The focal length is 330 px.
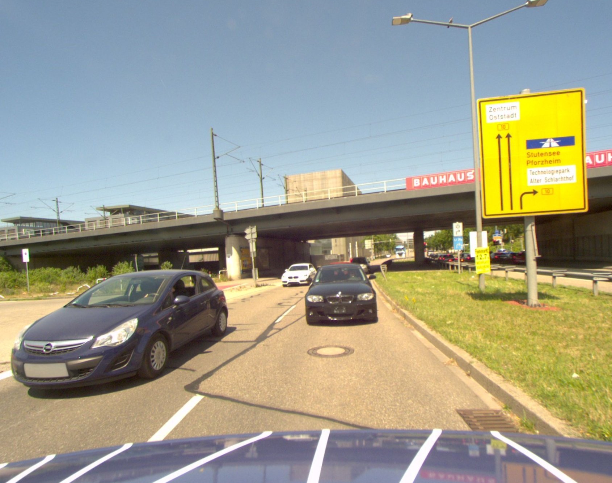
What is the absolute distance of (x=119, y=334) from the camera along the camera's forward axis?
426 cm

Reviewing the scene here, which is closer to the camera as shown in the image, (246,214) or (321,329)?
(321,329)

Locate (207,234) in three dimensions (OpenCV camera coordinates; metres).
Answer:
(-10.80, -0.62, 37.46)

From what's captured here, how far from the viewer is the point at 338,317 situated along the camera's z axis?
735 cm

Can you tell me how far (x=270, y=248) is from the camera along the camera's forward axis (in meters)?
42.9

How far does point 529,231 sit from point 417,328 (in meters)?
49.4

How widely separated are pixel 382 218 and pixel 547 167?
2103 cm

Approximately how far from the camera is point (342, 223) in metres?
31.5

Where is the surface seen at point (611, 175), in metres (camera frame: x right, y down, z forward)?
(19.87, -4.28, 20.52)

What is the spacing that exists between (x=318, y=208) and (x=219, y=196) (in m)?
10.6

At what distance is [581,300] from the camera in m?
9.11

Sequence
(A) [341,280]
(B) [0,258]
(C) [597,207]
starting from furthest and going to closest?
(B) [0,258] → (C) [597,207] → (A) [341,280]

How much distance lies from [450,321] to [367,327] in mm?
1844

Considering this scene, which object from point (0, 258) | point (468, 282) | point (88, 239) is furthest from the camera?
point (0, 258)

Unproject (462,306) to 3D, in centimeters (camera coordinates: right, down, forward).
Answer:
(442, 183, 889)

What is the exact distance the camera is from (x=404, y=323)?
7.74m

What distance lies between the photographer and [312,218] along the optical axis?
105 ft

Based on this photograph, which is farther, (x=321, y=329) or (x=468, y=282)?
(x=468, y=282)

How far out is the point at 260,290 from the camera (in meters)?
20.0

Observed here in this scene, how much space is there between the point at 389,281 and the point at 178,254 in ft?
197

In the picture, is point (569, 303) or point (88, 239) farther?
point (88, 239)

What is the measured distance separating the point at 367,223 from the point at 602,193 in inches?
728

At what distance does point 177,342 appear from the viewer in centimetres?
515
